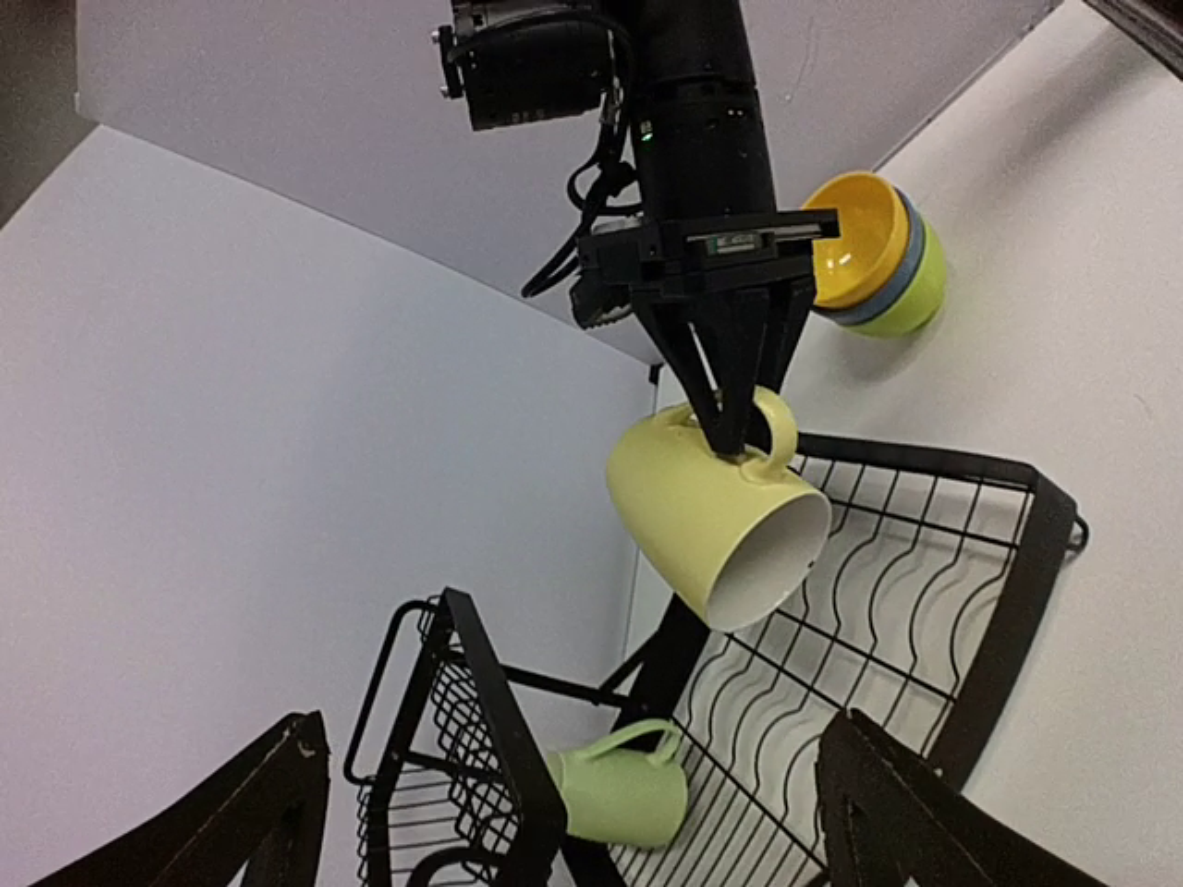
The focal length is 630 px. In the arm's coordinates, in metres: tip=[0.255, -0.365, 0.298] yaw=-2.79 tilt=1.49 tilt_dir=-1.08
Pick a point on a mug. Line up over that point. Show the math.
Mug: pixel (732, 531)
Where the gripper would land: (1132, 803)
Gap right in the picture ≈ -0.039 m
Gap up in the picture ≈ 0.140 m
Picture right, in the arm's axes = (cos(yaw), sin(yaw)) = (cos(-2.79), sin(-2.79)) = (-0.939, -0.344)
Picture up, in the arm's axes = (-sin(yaw), cos(yaw)) = (0.344, -0.939)
Move = gap right × picture right + gap up × picture up = -0.039 × (-0.939, -0.344) + 0.140 × (0.344, -0.939) = (0.085, -0.118) m
New position = tip + move = (0.255, -0.365) + (0.085, -0.118) = (0.340, -0.483) m
Length of the move = √(0.085² + (-0.118)²) = 0.145 m
Lined up already (within 0.02 m)? 0.145 ≥ 0.02, so no
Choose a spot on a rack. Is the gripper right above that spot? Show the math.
Rack: pixel (910, 627)
Where the gripper would land: (1132, 803)
Gap right in the picture ≈ -0.067 m
Gap up in the picture ≈ 0.162 m
Picture right, in the arm's axes = (cos(yaw), sin(yaw)) = (cos(-2.79), sin(-2.79)) = (-0.939, -0.344)
Picture up, in the arm's axes = (-sin(yaw), cos(yaw)) = (0.344, -0.939)
Move = gap right × picture right + gap up × picture up = -0.067 × (-0.939, -0.344) + 0.162 × (0.344, -0.939) = (0.119, -0.129) m
New position = tip + move = (0.255, -0.365) + (0.119, -0.129) = (0.374, -0.494) m
Length of the move = √(0.119² + (-0.129)²) = 0.176 m
Lined up (within 0.02 m)? 0.176 ≥ 0.02, so no
